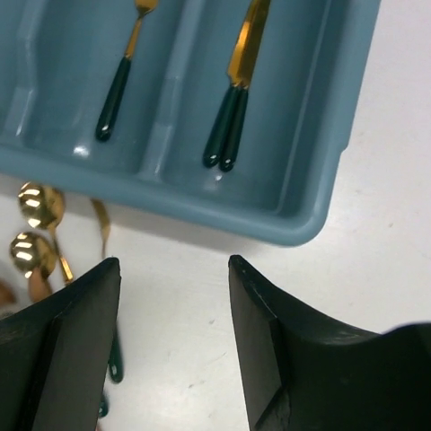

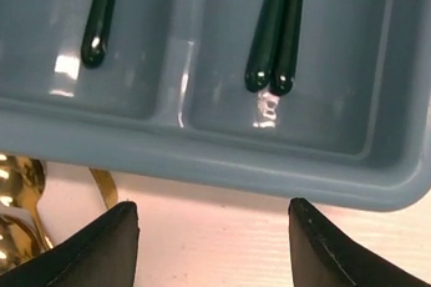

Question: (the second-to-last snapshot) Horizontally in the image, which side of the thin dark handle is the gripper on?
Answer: right

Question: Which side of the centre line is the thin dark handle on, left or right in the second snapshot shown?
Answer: left

